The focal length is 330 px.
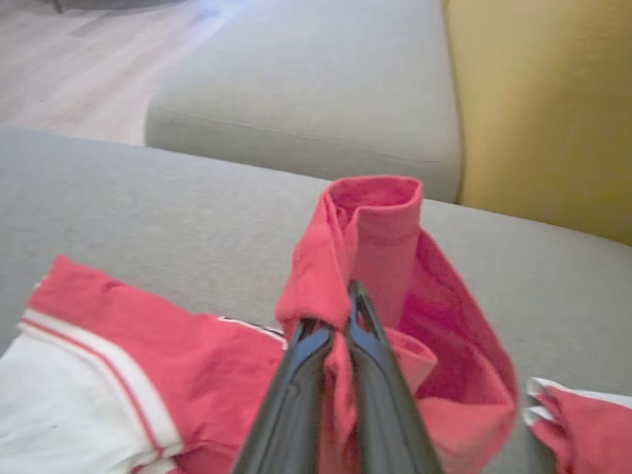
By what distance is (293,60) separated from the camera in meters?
0.607

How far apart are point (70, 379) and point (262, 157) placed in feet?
1.345

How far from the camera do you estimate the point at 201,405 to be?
0.203 meters

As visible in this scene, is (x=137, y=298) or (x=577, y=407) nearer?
(x=577, y=407)

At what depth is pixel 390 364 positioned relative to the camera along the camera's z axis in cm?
7.0

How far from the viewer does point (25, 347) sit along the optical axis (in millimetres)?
232

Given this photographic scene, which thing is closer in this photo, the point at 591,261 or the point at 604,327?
the point at 604,327

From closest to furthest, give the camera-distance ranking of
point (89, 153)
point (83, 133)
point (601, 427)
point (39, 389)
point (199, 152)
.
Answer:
point (601, 427)
point (39, 389)
point (89, 153)
point (199, 152)
point (83, 133)

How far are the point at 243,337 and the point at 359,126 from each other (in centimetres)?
40.3

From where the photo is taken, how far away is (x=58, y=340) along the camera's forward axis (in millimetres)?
229

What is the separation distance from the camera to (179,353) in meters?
0.226

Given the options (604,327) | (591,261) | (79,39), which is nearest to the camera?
(604,327)

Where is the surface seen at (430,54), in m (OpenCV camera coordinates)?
(0.233, -0.371, 0.675)

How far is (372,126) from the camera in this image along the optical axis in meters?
0.527

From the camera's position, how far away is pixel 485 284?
0.290 m

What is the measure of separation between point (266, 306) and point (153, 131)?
1.490ft

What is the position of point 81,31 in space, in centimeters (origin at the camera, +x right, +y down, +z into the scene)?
(-107.0, -93.8, 156.9)

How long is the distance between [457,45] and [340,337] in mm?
913

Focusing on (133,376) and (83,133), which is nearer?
(133,376)

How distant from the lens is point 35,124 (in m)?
1.101

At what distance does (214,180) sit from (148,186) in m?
0.070

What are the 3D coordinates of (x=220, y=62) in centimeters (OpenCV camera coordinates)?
(-16.8, -30.7, 60.6)

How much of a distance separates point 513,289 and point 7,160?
583 millimetres
